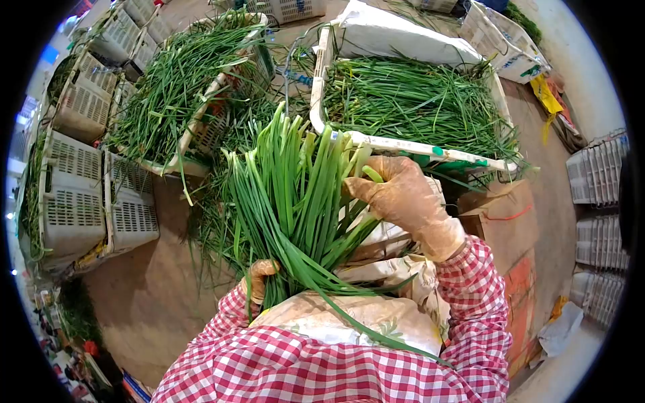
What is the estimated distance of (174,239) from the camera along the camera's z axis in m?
0.79

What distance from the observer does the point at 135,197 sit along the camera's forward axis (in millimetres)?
673

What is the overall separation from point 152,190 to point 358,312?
114.3 centimetres

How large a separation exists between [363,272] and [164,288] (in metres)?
0.96

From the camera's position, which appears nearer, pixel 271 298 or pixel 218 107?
pixel 271 298

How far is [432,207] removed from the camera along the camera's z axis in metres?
0.18

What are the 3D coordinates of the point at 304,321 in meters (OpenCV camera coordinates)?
(-0.018, 0.138, 0.212)

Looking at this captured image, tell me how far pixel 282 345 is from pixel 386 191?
185 mm

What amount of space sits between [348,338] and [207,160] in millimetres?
699

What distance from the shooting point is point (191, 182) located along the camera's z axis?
710 millimetres

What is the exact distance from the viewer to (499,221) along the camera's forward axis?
1.589 feet

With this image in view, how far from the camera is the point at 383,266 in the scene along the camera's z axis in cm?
36.7

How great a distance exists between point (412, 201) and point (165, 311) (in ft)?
3.96

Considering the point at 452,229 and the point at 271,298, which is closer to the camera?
the point at 452,229

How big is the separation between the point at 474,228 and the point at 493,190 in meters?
0.25

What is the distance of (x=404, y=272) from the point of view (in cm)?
35.1

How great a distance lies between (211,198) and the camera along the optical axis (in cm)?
73.4

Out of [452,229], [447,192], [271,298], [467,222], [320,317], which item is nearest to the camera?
[452,229]

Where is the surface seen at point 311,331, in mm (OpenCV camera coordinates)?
(-10, 144, 198)

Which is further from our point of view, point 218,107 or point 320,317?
point 218,107

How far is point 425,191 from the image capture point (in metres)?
0.19

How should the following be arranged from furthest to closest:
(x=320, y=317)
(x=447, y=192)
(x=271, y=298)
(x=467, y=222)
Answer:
(x=447, y=192)
(x=467, y=222)
(x=271, y=298)
(x=320, y=317)

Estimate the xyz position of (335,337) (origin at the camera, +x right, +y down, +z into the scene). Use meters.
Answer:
(0.017, 0.148, 0.192)
